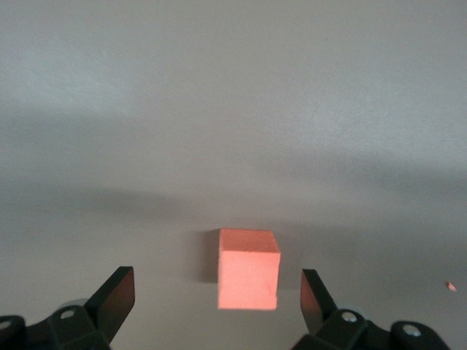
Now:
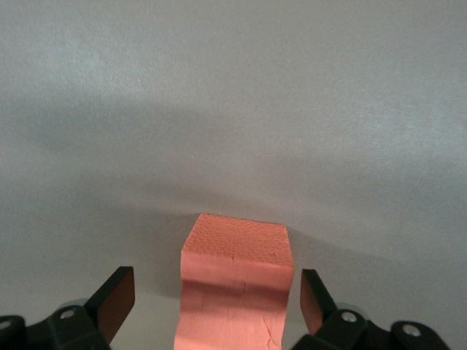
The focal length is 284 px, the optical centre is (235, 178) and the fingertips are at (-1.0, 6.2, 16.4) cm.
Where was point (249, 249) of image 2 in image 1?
[255, 246]
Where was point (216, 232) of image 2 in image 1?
[235, 239]
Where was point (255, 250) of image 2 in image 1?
[259, 246]
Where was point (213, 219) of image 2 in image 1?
[230, 231]
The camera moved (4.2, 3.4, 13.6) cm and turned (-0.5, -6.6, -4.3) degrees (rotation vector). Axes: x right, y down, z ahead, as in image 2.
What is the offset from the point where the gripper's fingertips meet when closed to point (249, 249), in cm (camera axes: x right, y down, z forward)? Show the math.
Same point in image 1: (255, 246)
Lens distortion: small
Without the rotation = (255, 246) rotated by (0.5, 6.6, 4.3) degrees = (283, 247)
Parallax in x = 283 − 249 = 34 px
Pixels from centre = 283 − 235 = 48 px
Depth = (focal length × move right − pixels from centre × move ahead) ÷ parallax = (284 × 4.2 − 48 × 13.6) ÷ 34 = (1192.8 − 652.8) ÷ 34 = 540 ÷ 34 = 15.9 cm
Right of the camera = (x − centre x) × depth ÷ focal length = (249 − 235) × 15.9 ÷ 284 = 0.8 cm
Down from the camera = (y − centre y) × depth ÷ focal length = (249 − 178) × 15.9 ÷ 284 = 4.0 cm
Offset = (right, down, depth) − fingertips = (0.8, 4.0, 15.9) − (-1.0, 6.2, 16.4) = (1.8, -2.2, -0.5) cm
Between the fingers? no
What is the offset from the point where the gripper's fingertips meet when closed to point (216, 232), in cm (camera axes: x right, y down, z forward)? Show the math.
Same point in image 1: (235, 239)
Lens distortion: small
Without the rotation = (235, 239) rotated by (0.5, 6.6, 4.3) degrees = (263, 238)
Parallax in x = 263 − 216 = 47 px
Pixels from centre = 263 − 235 = 28 px
Depth = (focal length × move right − pixels from centre × move ahead) ÷ parallax = (284 × 4.2 − 28 × 13.6) ÷ 47 = (1192.8 − 380.8) ÷ 47 = 812 ÷ 47 = 17.3 cm
Right of the camera = (x − centre x) × depth ÷ focal length = (216 − 235) × 17.3 ÷ 284 = -1.2 cm
Down from the camera = (y − centre y) × depth ÷ focal length = (232 − 178) × 17.3 ÷ 284 = 3.3 cm
Offset = (right, down, depth) − fingertips = (-1.2, 3.3, 17.3) − (-1.0, 6.2, 16.4) = (-0.2, -2.9, 0.9) cm
Between the fingers? no
